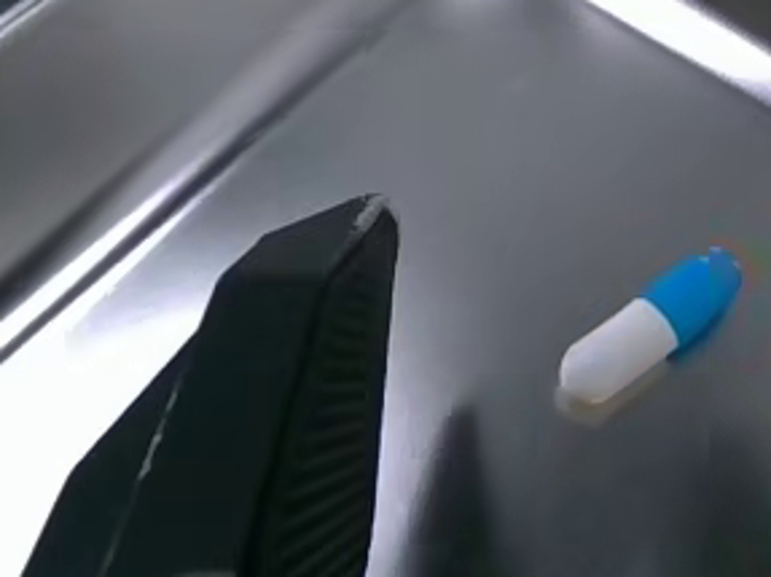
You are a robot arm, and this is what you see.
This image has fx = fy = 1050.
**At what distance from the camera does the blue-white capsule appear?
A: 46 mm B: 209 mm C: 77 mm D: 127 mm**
D

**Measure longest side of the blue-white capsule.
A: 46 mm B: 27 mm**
B

